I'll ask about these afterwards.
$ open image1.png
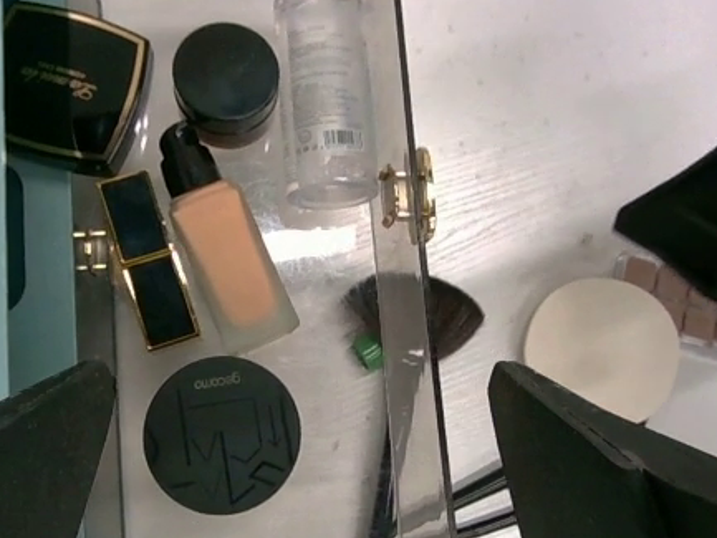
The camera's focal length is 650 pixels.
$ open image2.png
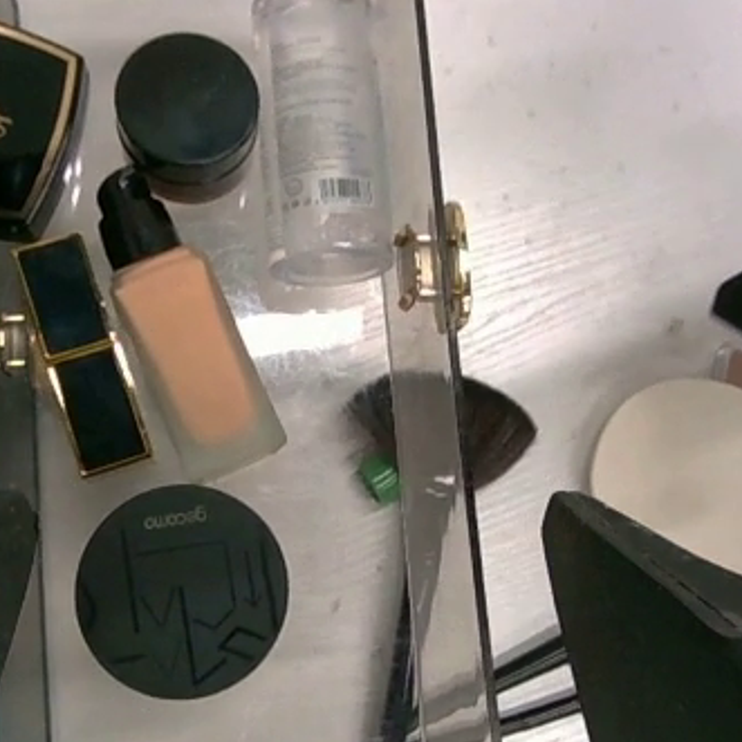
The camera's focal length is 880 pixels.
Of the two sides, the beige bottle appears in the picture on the left.
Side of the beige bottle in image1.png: left.
